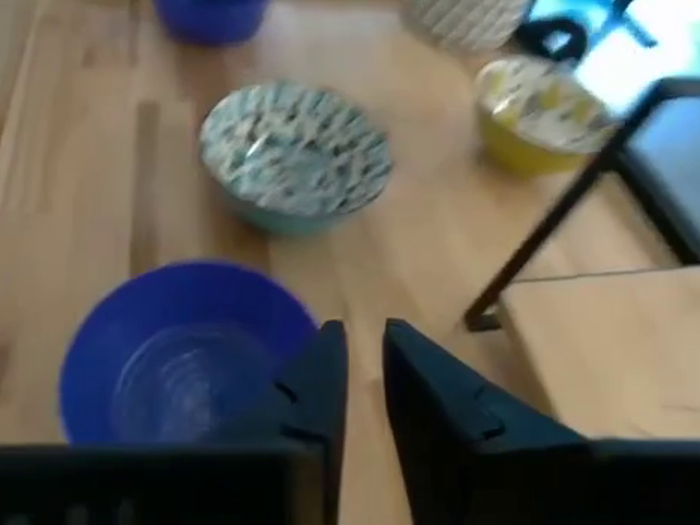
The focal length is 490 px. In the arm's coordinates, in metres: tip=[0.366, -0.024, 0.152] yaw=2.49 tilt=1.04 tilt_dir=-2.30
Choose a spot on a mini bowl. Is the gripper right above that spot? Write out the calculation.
Mini bowl: at (544, 122)
Where the gripper would land: (298, 502)
Error right in the image ≈ 0.210 m
Error up in the image ≈ 0.312 m
Image right, in the arm's axes = (cos(yaw), sin(yaw)) = (cos(2.49), sin(2.49)) = (-0.795, 0.606)
Image up, in the arm's axes = (-sin(yaw), cos(yaw)) = (-0.606, -0.795)
Move = error right * image right + error up * image up = 0.210 * (-0.795, 0.606) + 0.312 * (-0.606, -0.795) = (-0.356, -0.121) m
Goal = tip + move = (0.366, -0.024) + (-0.356, -0.121) = (0.010, -0.145) m
Distance to move = sqrt((-0.356)^2 + (-0.121)^2) = 0.376 m
Lined up (within 0.02 m)? 0.376 >= 0.02, so no
